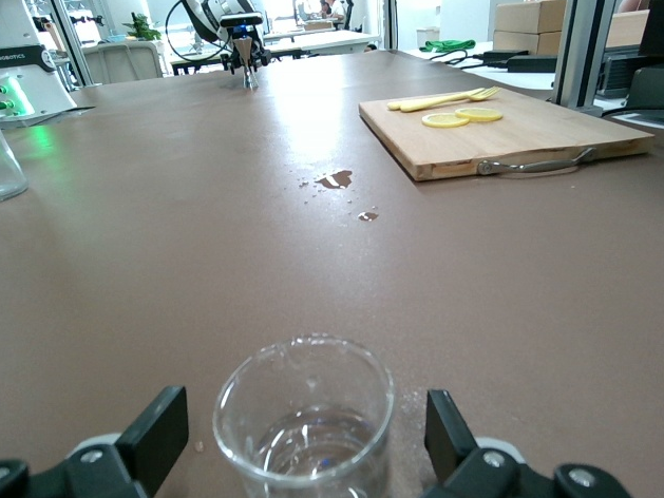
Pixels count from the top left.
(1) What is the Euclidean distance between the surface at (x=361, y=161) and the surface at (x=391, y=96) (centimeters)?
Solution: Around 38.4cm, point to point.
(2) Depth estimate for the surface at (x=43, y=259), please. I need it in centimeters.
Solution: It's roughly 32.9cm from the lens.
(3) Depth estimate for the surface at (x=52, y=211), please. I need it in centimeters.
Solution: Roughly 42.2cm.
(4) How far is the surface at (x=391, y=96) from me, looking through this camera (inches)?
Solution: Depth: 30.6in.
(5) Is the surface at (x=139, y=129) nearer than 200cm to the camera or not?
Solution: yes
